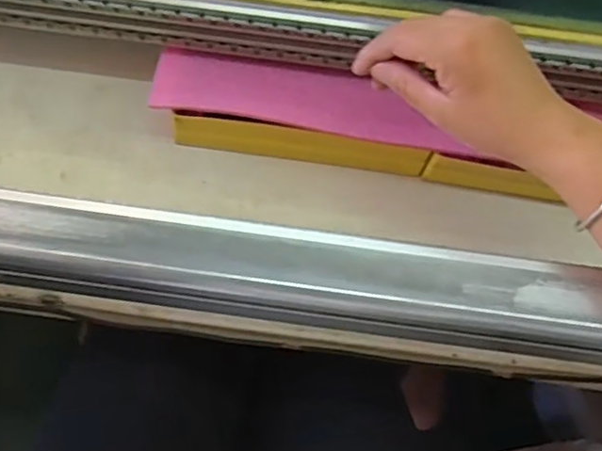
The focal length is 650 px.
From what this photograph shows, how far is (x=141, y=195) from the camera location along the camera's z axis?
1.769ft

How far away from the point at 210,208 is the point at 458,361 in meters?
0.233

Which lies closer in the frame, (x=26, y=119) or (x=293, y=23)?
(x=293, y=23)

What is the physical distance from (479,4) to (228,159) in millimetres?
245

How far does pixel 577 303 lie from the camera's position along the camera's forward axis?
42.0cm

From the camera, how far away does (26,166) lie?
53.7 cm

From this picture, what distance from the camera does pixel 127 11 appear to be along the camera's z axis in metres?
0.499

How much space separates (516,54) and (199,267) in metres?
0.238

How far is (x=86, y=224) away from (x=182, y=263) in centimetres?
6.6

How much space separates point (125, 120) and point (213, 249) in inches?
8.74

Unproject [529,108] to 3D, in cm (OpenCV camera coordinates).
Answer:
(13.7, -7.2, 39.6)

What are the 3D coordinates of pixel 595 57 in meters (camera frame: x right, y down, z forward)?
(0.232, -0.135, 0.520)

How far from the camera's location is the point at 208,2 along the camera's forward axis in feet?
1.639

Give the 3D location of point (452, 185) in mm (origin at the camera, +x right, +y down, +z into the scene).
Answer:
(129, -38, 567)

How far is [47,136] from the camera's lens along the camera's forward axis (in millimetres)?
557

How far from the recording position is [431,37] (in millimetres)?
392

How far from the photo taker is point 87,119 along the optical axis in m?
0.568

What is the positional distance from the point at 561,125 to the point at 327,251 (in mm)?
162

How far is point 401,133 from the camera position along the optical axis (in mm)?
525
